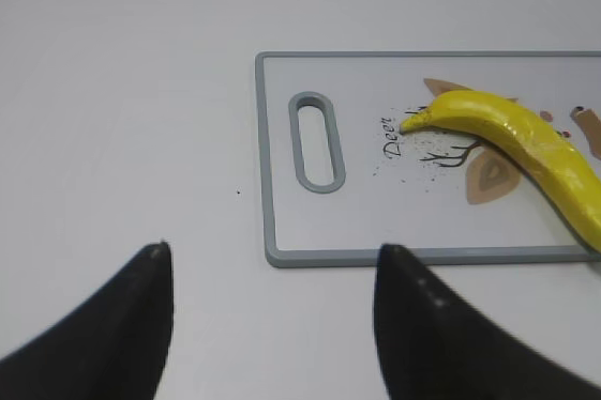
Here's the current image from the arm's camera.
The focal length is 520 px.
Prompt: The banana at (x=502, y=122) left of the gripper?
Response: No

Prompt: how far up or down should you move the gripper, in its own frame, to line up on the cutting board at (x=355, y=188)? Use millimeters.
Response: 105 millimeters down

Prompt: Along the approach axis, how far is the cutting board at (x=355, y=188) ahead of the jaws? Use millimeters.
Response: 275 millimeters

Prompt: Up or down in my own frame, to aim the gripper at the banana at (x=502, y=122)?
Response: Down

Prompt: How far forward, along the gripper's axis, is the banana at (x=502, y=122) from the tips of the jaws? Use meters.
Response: 0.304 meters

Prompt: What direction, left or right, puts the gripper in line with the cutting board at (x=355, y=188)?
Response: Right

